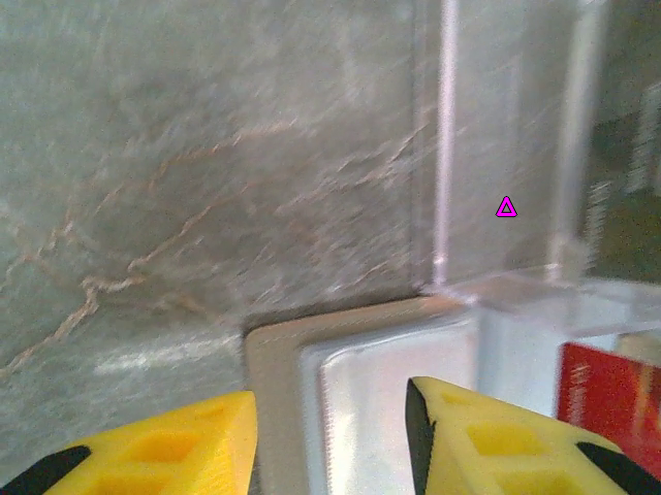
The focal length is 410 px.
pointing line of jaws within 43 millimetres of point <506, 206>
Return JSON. {"estimate": false}
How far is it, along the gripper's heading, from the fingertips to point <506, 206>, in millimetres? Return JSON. {"estimate_mm": 66}
